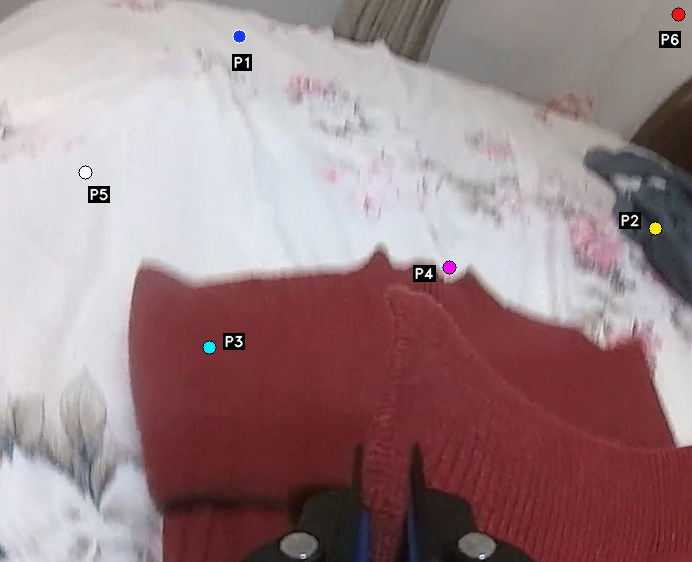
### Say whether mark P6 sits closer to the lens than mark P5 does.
No

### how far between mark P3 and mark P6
About 87.8 in

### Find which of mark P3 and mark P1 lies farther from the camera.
Mark P1

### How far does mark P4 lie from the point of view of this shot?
About 19.9 in

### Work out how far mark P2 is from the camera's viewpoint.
About 30.8 in

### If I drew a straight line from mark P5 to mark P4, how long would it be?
About 16.1 in

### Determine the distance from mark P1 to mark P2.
About 37.3 in

